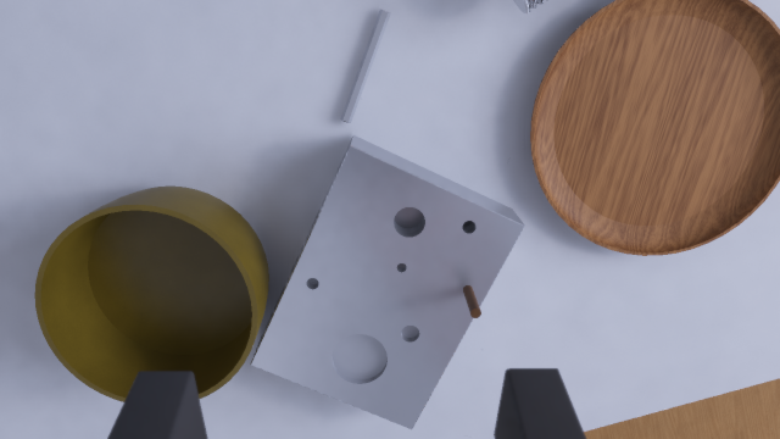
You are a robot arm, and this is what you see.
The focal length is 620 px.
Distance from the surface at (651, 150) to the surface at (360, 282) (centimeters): 16
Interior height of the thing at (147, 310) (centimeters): 4
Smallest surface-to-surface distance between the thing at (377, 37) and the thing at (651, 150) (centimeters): 8
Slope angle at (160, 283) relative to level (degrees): 0
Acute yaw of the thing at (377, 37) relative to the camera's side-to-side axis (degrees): 69
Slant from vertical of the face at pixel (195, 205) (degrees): 2
